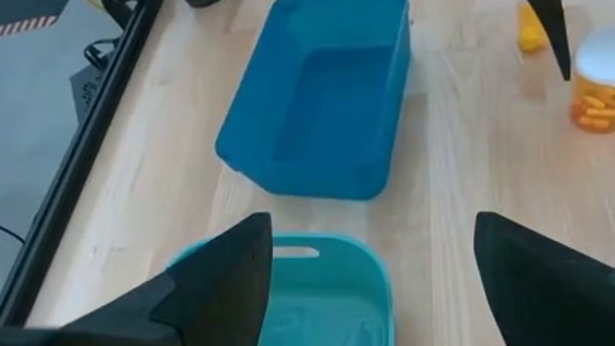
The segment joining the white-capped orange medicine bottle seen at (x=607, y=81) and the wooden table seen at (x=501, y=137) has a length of 88 mm.
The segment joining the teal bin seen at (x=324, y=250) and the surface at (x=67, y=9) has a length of 2826 mm.
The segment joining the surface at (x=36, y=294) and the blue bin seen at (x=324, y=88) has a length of 320 mm.
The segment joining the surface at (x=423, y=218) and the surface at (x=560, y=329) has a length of 265 mm.
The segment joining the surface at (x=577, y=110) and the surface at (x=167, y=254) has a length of 343 mm.
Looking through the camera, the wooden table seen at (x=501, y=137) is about 343 mm away.
